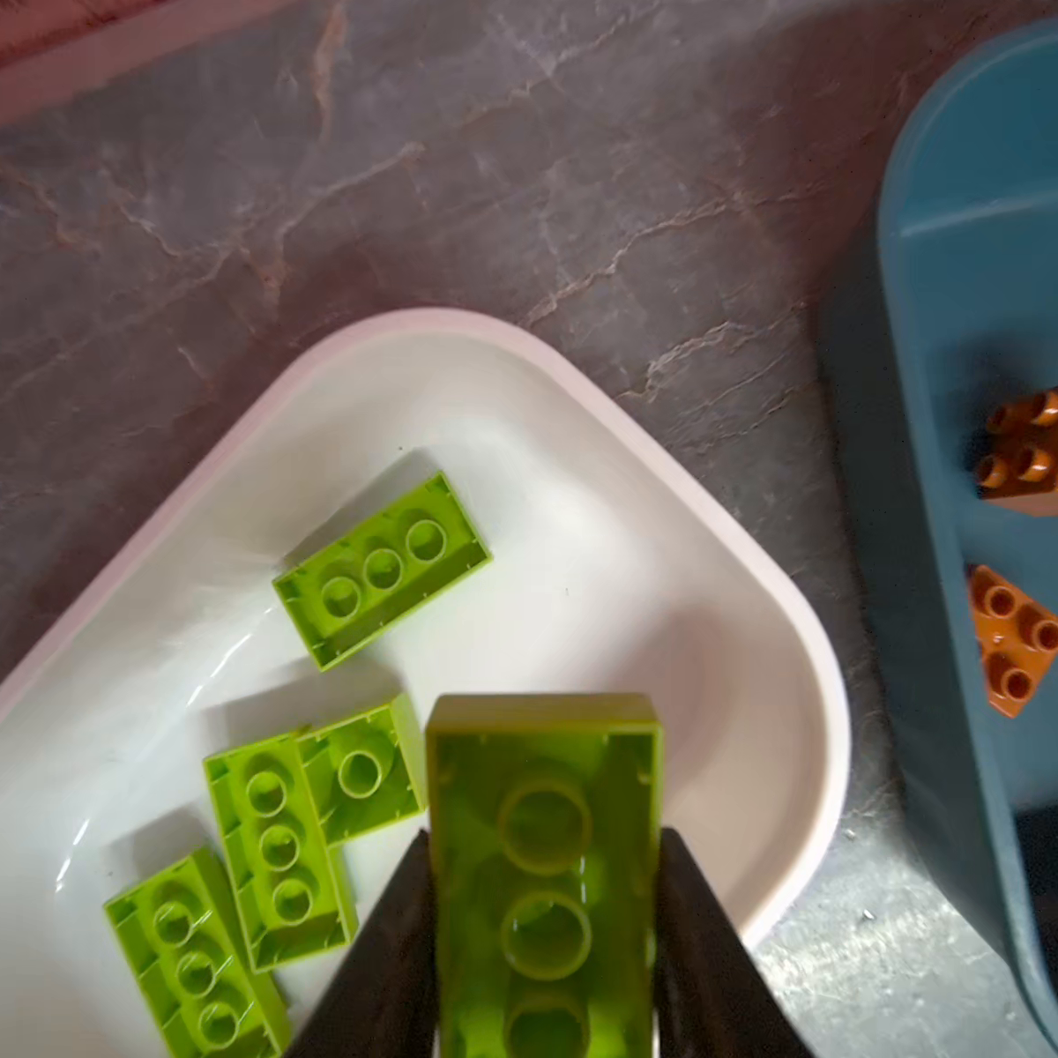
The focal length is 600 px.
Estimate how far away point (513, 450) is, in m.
0.20
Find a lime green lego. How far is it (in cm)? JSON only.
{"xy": [543, 765], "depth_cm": 7.8}
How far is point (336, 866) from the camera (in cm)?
18.8
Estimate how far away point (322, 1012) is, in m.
0.06
